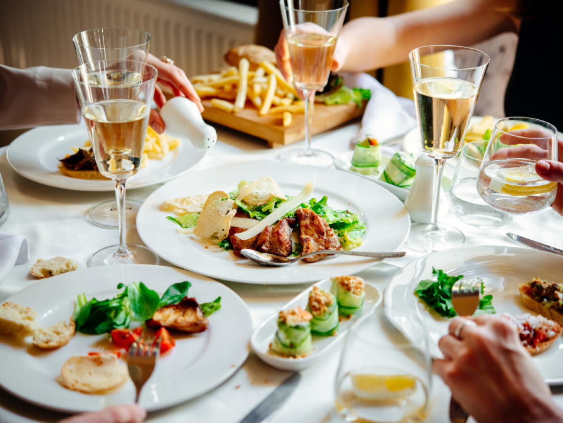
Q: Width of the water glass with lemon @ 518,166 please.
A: Approx. 8.1 centimeters.
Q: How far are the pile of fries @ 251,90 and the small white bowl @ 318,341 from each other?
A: Approx. 63.1 centimeters.
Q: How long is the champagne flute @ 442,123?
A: Approx. 22.3 centimeters.
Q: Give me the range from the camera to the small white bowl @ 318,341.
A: Approx. 68.7 centimeters.
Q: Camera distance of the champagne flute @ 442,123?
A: Approx. 82.4 centimeters.
